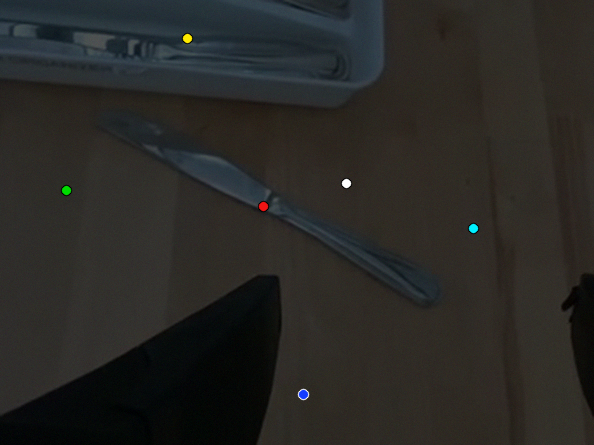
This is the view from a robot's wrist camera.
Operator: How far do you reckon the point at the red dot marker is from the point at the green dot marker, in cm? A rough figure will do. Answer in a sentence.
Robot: That's roughly 10 cm.
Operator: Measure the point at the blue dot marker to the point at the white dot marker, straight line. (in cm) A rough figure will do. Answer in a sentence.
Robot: I get 12 cm.
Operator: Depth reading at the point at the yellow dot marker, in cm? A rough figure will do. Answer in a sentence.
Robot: The point at the yellow dot marker sits about 34 cm away.
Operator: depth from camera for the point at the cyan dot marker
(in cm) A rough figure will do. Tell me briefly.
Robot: Approximately 33 cm.
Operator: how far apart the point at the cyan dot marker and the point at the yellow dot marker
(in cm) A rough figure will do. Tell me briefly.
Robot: About 20 cm apart.
